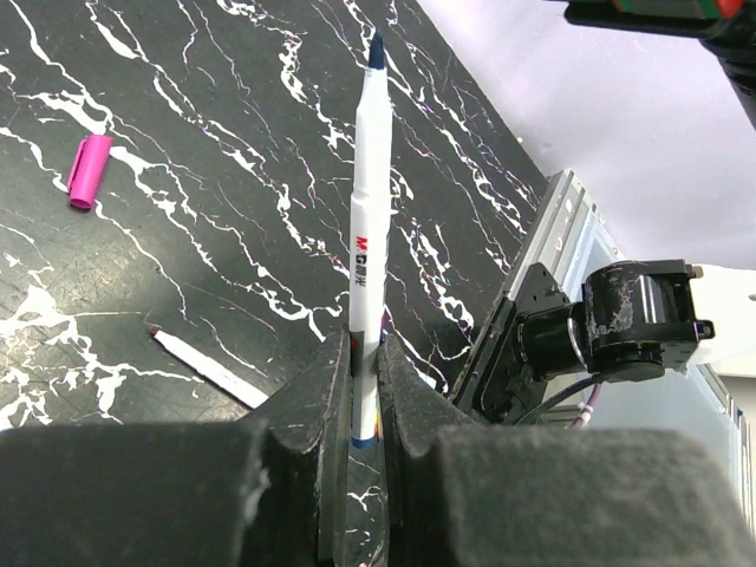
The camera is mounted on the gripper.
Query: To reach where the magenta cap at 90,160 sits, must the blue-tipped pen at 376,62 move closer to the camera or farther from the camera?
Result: Farther.
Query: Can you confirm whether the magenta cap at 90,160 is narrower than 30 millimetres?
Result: Yes.
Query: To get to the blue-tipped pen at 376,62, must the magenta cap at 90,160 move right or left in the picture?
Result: Right.
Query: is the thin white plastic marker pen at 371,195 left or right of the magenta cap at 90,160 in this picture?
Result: Right.
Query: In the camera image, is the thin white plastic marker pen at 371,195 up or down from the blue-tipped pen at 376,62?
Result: Down.
